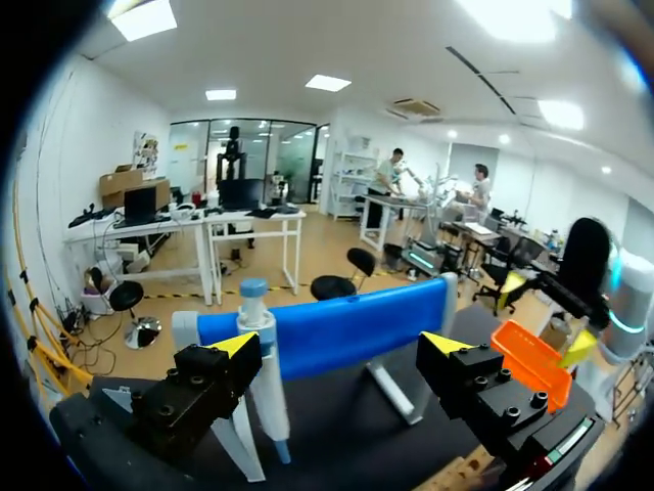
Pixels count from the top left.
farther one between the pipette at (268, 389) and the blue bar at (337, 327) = The blue bar.
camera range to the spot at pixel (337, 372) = 40 cm.
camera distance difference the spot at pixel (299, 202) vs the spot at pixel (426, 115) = 241 cm.
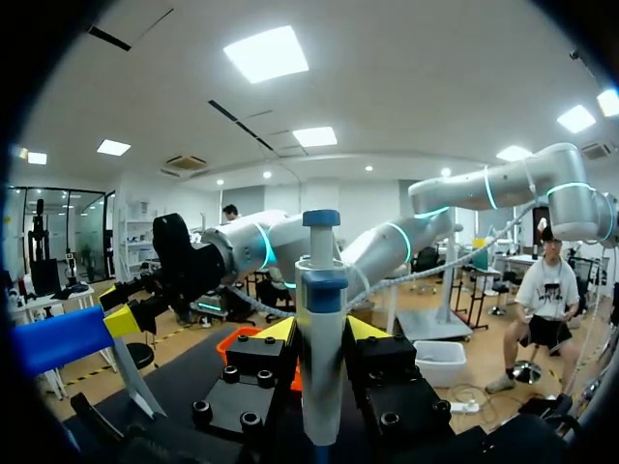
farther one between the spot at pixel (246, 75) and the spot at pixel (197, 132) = The spot at pixel (197, 132).
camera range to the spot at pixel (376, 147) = 331 cm.
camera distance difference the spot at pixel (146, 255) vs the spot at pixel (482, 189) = 298 cm.
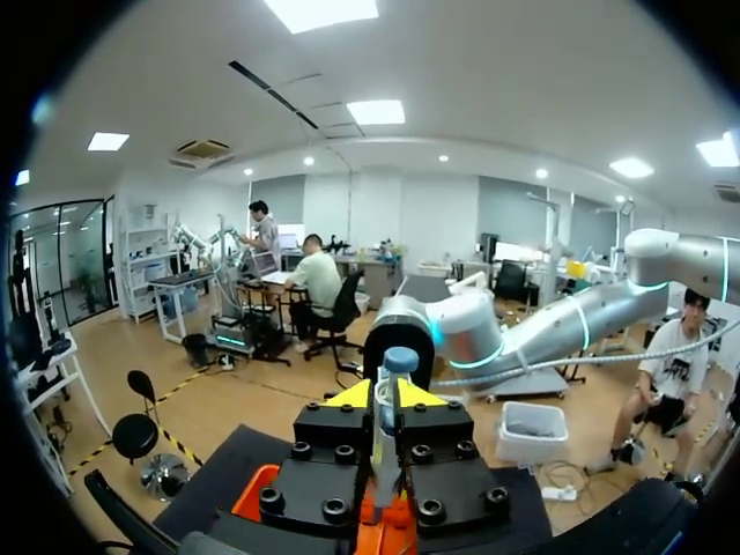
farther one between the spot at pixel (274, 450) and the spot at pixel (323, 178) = The spot at pixel (323, 178).
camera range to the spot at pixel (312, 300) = 215 cm.
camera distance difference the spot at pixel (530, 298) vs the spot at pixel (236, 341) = 193 cm.
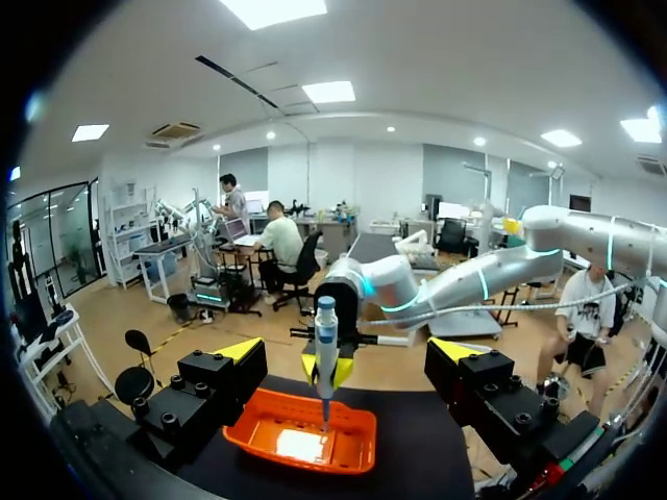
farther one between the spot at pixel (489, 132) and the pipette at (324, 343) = The spot at pixel (489, 132).
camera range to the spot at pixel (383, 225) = 347 cm.
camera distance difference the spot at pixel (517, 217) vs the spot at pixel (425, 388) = 293 cm.
